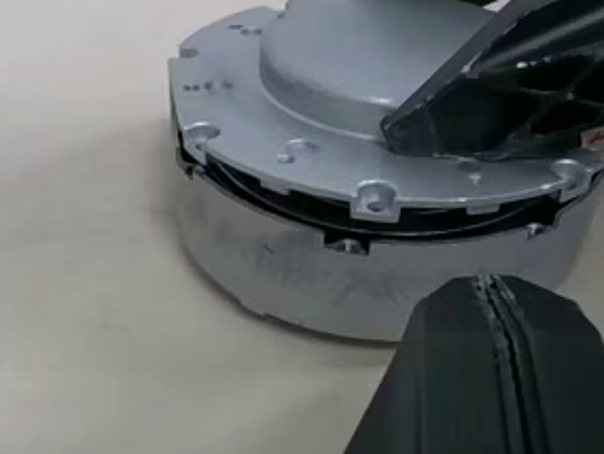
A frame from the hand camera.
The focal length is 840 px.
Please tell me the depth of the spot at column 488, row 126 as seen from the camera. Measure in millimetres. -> 129 millimetres.
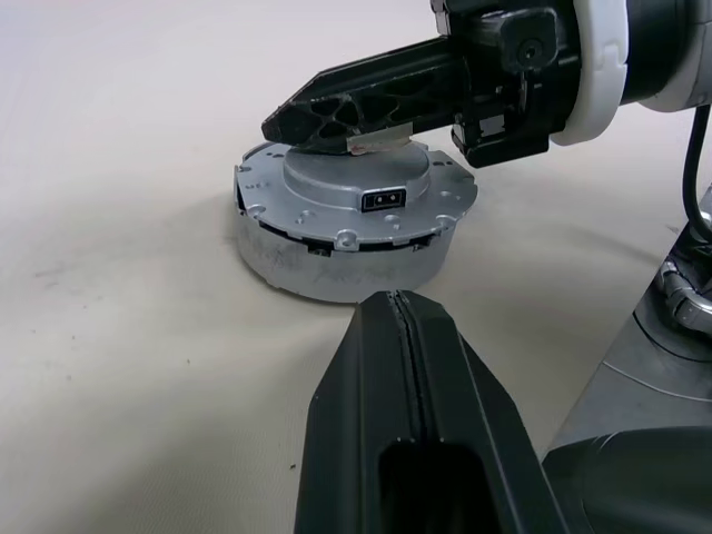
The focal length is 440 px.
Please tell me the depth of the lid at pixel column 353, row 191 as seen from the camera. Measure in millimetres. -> 145 millimetres.
